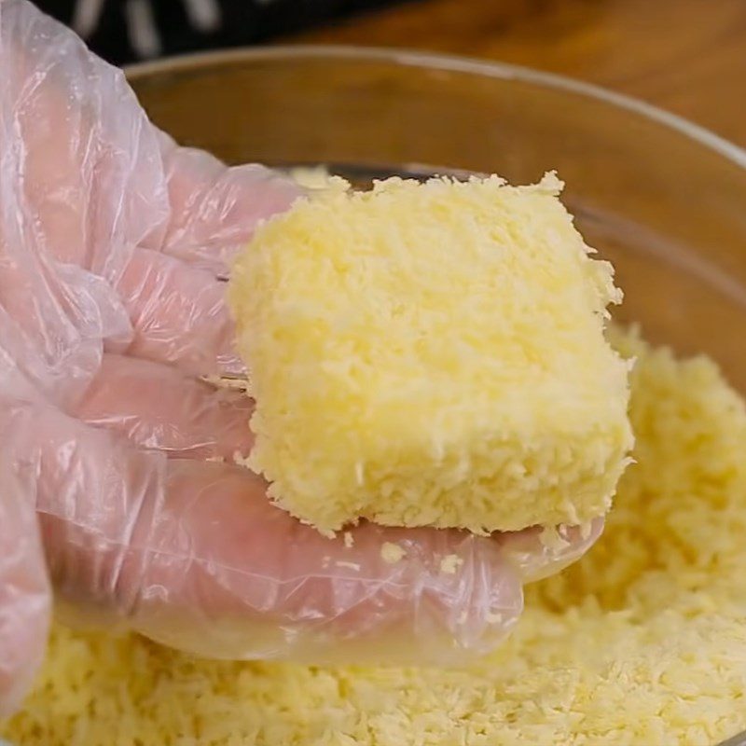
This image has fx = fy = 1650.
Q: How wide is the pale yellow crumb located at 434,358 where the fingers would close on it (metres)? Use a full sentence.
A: From the image, the width of the pale yellow crumb located at 434,358 is estimated at 0.052 meters.
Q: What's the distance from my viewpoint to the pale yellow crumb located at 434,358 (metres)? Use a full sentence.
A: In this image, the depth of the pale yellow crumb located at 434,358 is roughly 0.229 meters.
